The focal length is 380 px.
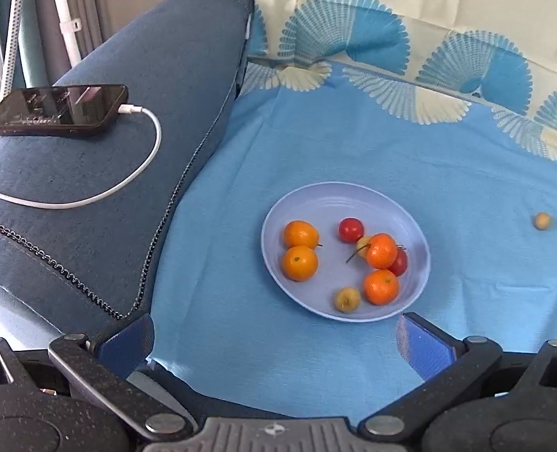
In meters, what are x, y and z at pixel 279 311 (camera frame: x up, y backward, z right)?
(-0.086, -0.367, 0.001)

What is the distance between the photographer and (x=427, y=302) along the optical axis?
1.272 ft

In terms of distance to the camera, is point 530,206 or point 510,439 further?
point 530,206

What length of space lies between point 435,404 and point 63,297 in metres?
0.26

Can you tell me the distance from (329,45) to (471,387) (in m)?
0.69

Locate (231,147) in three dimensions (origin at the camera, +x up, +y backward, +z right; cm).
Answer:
(10.9, -50.5, -6.5)

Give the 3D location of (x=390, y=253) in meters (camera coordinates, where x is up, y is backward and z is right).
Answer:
(-0.029, -0.374, 0.115)

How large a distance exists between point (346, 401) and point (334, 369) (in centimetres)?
3.5

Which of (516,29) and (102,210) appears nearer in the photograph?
(102,210)

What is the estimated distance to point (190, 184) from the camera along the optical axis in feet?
1.46

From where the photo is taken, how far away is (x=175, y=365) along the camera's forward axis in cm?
29.9

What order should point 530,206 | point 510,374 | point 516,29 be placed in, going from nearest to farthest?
1. point 510,374
2. point 530,206
3. point 516,29

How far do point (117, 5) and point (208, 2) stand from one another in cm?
47.1

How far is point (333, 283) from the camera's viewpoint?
0.39 metres

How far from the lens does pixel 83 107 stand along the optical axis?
307mm

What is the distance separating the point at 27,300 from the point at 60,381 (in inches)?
7.06

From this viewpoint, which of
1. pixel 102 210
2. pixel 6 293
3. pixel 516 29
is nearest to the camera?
pixel 6 293

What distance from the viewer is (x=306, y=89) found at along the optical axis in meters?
0.63

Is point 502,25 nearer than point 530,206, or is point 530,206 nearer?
point 530,206

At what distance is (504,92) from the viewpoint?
64.3 cm

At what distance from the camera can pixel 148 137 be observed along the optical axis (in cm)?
33.9

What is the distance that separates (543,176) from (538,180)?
0.02 m

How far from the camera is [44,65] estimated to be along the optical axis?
69.1 centimetres
